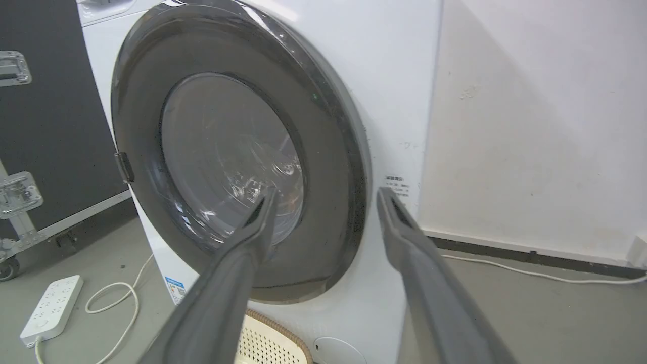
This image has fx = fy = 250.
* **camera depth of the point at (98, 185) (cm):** 100.2
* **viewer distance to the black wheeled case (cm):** 82.0
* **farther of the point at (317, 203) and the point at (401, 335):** point at (401, 335)
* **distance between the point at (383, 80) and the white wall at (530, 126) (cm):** 64.8
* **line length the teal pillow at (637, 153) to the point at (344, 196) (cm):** no teal pillow visible
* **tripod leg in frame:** N
